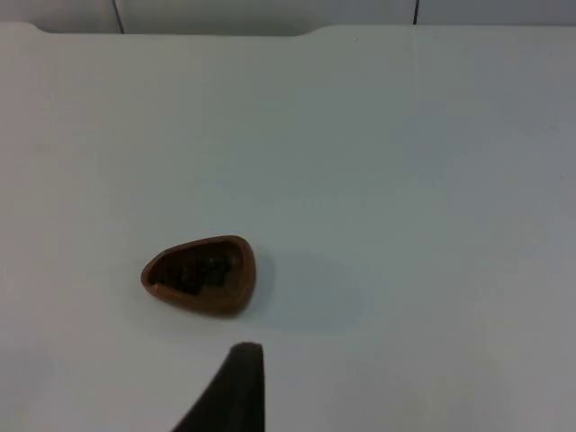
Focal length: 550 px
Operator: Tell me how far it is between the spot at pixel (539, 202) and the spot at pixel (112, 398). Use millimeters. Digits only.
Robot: 409
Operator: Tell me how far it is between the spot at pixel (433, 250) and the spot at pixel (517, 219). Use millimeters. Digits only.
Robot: 88
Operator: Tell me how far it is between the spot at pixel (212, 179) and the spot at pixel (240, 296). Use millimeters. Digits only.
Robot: 160
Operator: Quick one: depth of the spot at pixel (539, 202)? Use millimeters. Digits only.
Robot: 516
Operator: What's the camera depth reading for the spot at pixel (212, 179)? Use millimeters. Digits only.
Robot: 556
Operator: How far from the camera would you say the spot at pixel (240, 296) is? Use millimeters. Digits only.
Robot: 441
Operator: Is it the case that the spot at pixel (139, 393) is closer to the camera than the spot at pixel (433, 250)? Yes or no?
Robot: Yes
